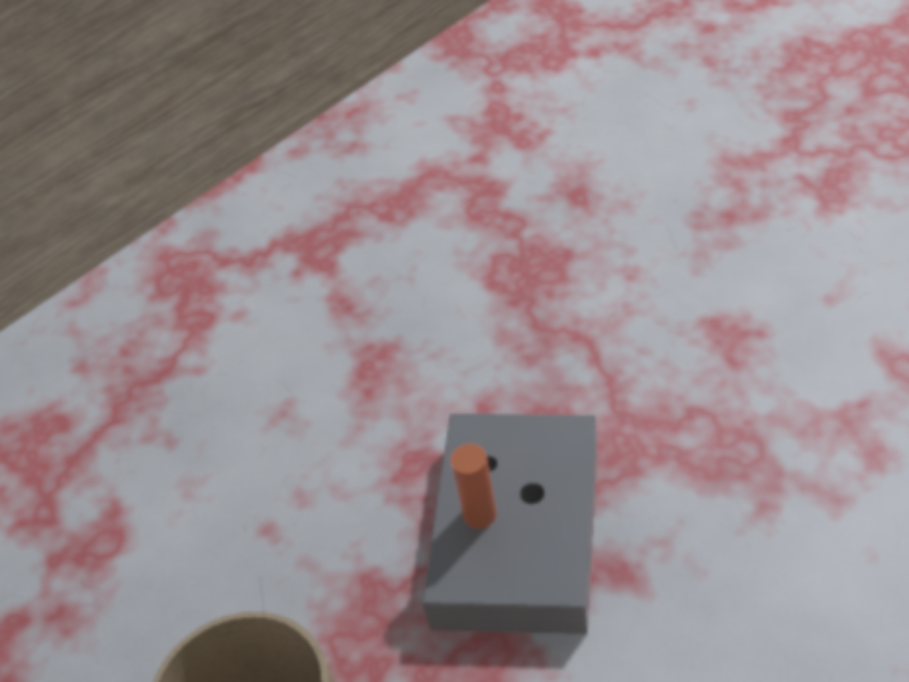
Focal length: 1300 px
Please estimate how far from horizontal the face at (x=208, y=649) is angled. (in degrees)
89

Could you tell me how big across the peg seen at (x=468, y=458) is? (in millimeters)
11

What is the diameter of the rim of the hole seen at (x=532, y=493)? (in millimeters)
9

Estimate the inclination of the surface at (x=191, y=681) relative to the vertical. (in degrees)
2

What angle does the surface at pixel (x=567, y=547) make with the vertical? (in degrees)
90

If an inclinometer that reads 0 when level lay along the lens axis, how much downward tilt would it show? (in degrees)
50

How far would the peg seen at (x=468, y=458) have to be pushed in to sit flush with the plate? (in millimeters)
33

